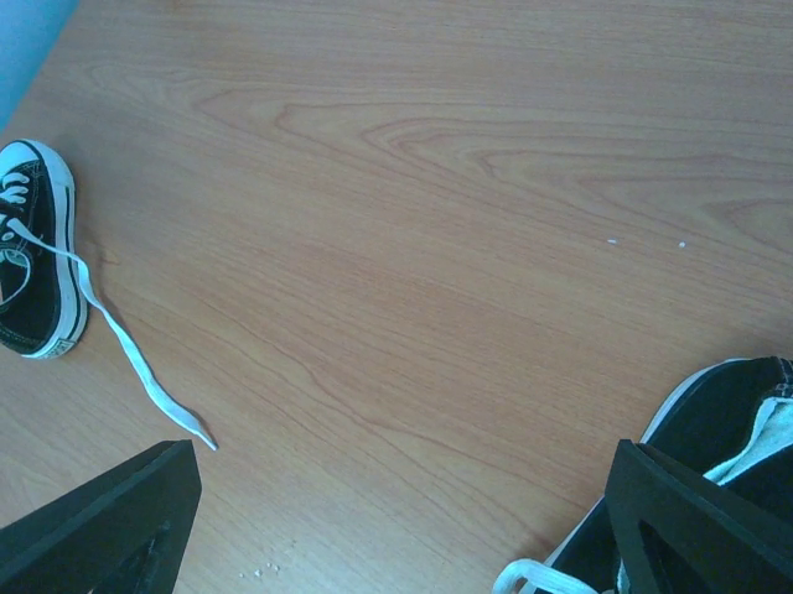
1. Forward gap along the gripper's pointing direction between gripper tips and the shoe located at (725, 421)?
approx. 9.2 centimeters
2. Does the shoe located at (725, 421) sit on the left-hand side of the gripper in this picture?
nope
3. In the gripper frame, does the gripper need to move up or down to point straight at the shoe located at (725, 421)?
down
